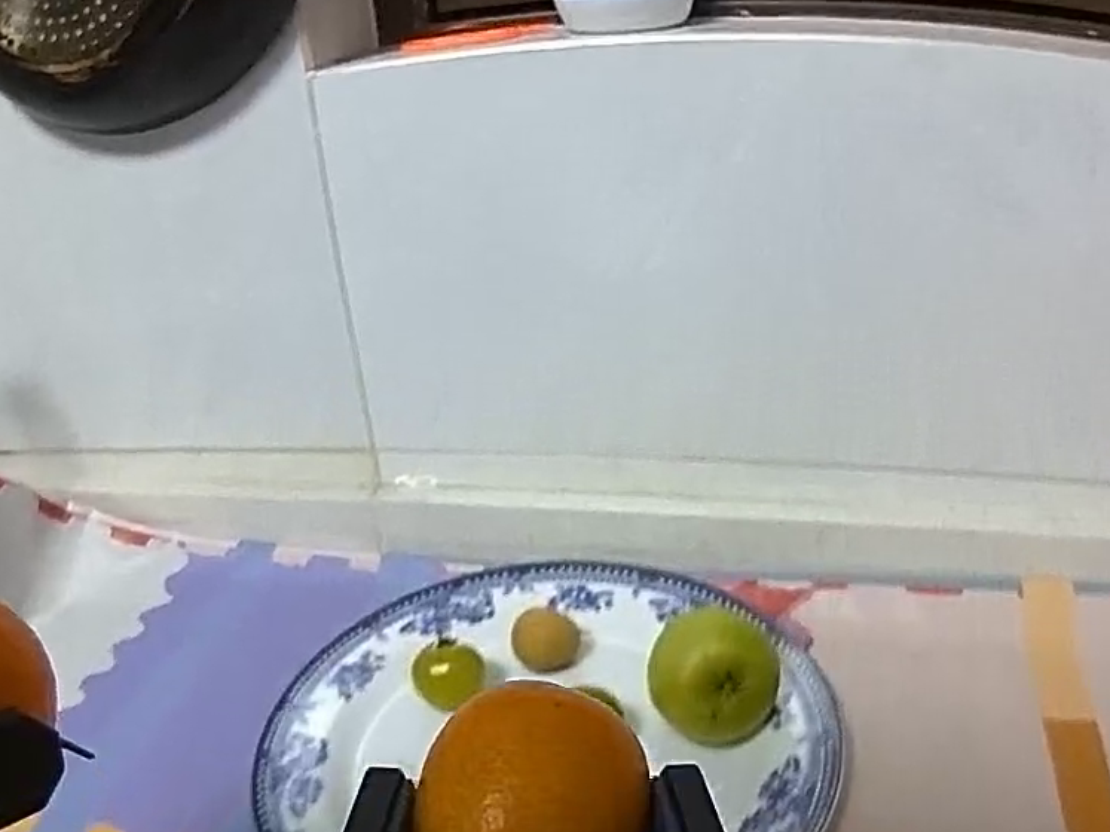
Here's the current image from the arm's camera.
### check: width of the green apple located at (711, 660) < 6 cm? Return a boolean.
True

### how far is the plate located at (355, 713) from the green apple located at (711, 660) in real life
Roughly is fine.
14 cm

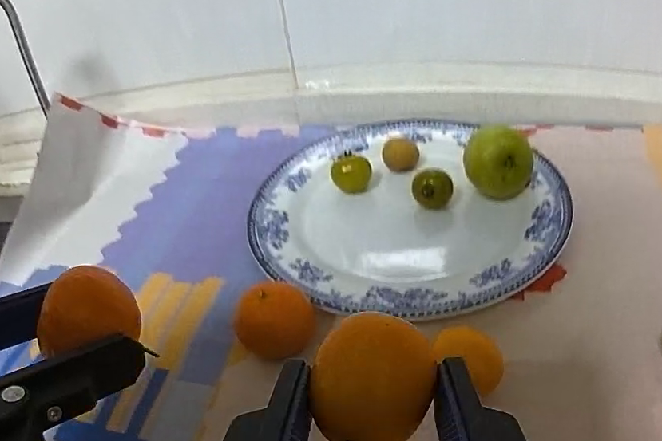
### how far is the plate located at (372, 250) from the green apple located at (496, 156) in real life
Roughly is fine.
10 cm

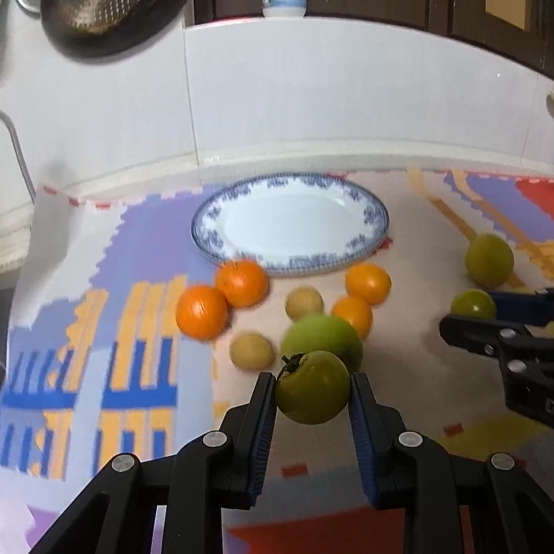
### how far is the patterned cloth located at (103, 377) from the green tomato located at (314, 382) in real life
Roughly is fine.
18 cm

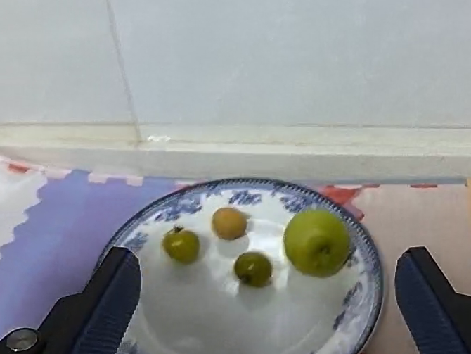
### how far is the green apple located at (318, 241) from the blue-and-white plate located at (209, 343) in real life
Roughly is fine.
10 cm

